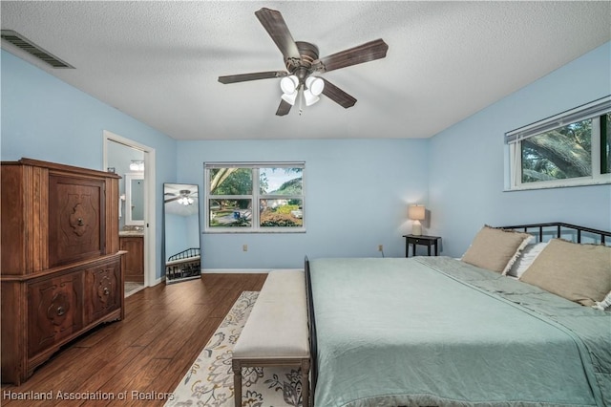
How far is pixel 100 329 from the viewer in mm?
2480

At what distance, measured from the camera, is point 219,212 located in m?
4.72

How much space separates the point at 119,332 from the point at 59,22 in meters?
2.68

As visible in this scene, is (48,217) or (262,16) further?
(48,217)

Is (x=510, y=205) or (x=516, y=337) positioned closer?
(x=516, y=337)

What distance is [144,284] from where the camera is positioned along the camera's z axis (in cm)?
382

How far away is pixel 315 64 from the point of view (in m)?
1.70

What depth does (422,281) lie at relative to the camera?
204cm

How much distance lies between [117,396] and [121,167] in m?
4.24

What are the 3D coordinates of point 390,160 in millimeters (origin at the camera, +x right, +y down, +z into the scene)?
(1656, -842, 4602)

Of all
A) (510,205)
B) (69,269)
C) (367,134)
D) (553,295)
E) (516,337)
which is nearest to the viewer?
(516,337)

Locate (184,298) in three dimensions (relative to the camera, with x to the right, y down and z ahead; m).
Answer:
(-1.68, 1.32, 3.31)

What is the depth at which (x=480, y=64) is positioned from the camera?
213cm

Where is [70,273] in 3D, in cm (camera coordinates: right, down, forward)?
(-206, 61, 208)

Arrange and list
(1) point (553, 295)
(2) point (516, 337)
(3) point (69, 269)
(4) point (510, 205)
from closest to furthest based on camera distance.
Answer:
(2) point (516, 337) < (1) point (553, 295) < (3) point (69, 269) < (4) point (510, 205)

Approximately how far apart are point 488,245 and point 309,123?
9.09 feet

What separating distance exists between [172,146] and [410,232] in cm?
482

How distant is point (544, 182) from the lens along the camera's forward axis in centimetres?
246

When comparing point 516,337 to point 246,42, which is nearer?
point 516,337

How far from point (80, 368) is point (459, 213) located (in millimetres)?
4714

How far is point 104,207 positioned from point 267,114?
7.13ft

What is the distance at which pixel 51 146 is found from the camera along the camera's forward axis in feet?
7.56

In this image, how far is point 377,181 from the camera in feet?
15.1
